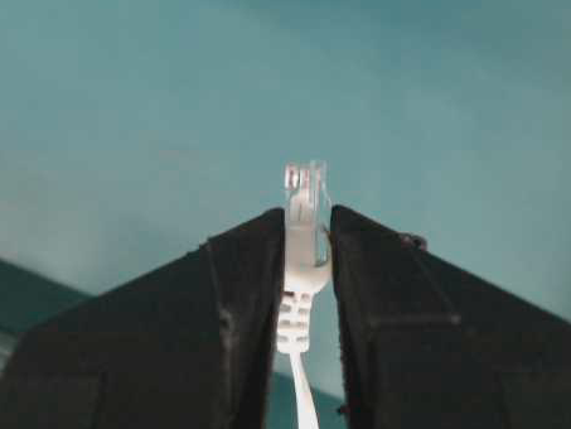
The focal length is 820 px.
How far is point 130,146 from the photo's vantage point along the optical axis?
0.235m

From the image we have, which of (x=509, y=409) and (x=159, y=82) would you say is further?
(x=159, y=82)

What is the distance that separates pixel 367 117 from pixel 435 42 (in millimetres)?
27

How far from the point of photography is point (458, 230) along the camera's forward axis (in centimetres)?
22.3

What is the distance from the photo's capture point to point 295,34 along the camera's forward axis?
0.220 meters

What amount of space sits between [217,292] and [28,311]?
0.559 ft

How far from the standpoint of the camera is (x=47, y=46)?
23.4cm

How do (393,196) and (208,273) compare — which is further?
(393,196)

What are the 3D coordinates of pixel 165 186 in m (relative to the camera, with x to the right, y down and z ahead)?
(-0.034, -0.008, 0.235)

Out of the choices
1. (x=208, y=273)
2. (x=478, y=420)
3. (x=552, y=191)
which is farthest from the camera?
(x=552, y=191)

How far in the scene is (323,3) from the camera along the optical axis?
218 millimetres

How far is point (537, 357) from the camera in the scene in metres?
0.081

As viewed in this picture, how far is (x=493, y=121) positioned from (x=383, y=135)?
0.096 ft

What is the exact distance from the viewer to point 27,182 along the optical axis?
24.3cm

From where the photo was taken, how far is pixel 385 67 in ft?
0.715

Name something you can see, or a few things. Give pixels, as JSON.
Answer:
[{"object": "thin white cable", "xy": [299, 298]}]

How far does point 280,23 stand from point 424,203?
0.063m

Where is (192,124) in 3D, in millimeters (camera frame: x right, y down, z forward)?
(-26, -25, 230)
